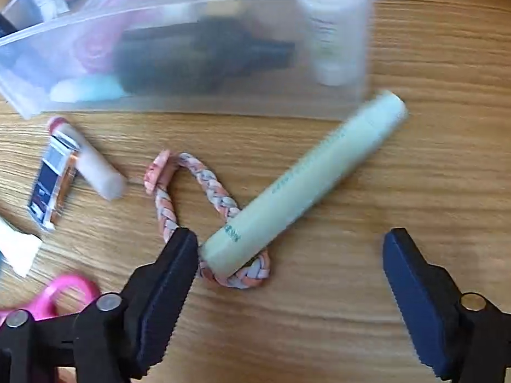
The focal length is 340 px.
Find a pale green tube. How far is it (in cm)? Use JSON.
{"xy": [302, 186], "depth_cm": 12.7}
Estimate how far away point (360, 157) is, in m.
0.138
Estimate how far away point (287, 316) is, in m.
0.114
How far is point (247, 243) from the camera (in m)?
0.119
